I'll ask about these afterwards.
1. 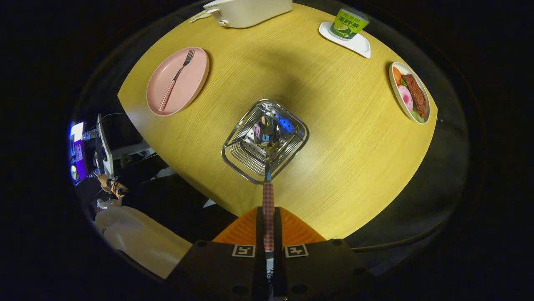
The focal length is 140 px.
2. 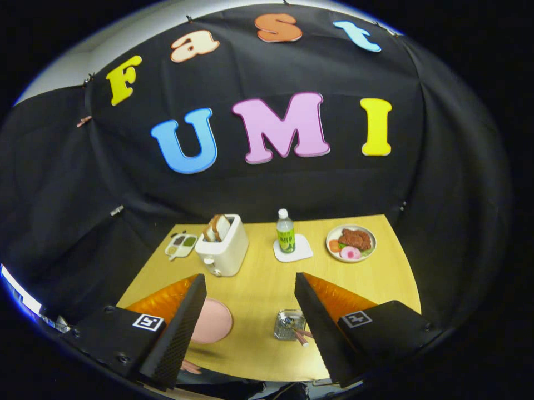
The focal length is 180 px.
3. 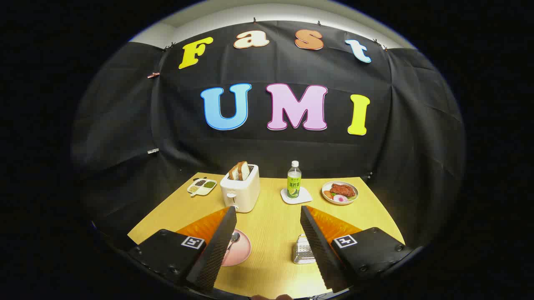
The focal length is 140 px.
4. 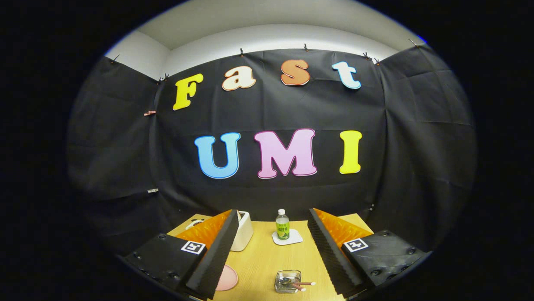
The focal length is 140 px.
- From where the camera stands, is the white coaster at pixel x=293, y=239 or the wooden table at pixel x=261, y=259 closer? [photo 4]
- The wooden table.
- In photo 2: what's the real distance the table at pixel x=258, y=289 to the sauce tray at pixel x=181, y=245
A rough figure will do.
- 499 mm.
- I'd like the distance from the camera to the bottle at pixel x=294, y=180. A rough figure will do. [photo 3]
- 584 mm.
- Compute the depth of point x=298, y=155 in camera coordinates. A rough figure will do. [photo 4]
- 845 mm.
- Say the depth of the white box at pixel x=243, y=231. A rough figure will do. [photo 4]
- 553 mm.
